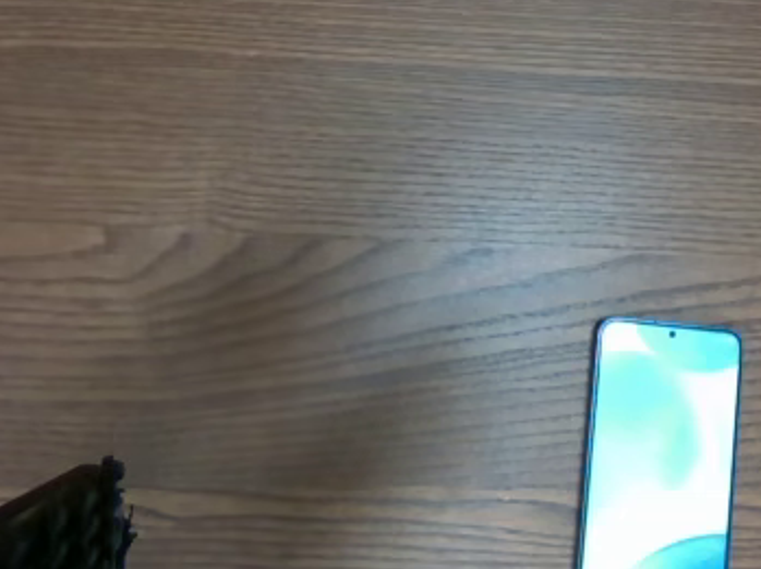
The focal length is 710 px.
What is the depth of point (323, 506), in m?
0.337
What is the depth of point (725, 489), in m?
0.350
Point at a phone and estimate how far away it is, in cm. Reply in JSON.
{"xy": [663, 415], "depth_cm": 35.0}
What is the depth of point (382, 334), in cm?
34.7
